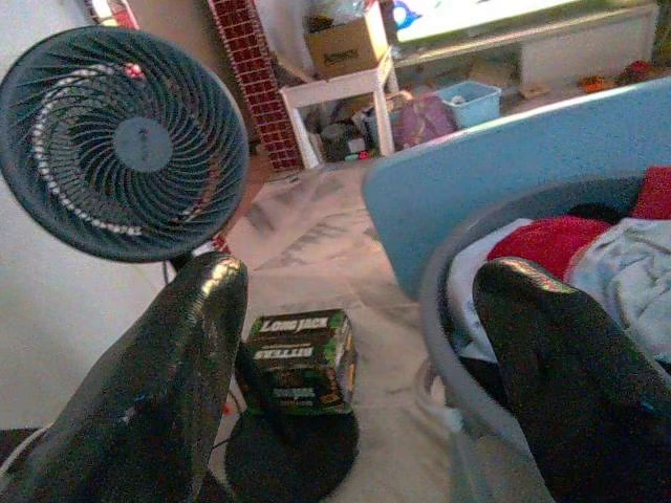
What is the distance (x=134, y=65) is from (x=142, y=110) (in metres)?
0.052

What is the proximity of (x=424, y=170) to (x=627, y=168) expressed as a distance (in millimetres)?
225

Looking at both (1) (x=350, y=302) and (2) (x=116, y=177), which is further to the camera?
(1) (x=350, y=302)

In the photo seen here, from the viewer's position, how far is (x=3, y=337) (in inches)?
30.50

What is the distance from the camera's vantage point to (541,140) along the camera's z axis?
1.465 feet

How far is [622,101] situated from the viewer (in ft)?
1.426

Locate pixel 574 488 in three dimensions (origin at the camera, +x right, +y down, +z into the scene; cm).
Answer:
(4.0, 4.0, 7.0)

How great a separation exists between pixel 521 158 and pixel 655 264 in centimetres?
20.1

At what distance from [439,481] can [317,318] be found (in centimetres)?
43.3

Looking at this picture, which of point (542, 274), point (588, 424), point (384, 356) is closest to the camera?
point (588, 424)

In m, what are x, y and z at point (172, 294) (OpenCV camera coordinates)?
(-0.029, 0.008, 0.075)

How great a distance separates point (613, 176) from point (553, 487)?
432 millimetres

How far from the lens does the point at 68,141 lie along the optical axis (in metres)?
0.470

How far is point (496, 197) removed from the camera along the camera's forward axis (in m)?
0.465

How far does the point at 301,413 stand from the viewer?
95.1 cm

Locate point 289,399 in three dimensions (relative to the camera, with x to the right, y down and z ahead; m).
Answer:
(-0.103, 0.335, 0.938)

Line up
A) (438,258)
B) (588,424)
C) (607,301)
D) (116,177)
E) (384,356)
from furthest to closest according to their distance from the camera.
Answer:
(384,356)
(116,177)
(438,258)
(607,301)
(588,424)

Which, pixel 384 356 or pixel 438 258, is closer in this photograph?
pixel 438 258

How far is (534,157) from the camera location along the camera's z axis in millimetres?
452

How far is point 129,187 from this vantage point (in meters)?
0.496

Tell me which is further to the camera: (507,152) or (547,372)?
(507,152)

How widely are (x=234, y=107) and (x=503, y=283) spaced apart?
19.84 inches

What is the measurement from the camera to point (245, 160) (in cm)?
55.2
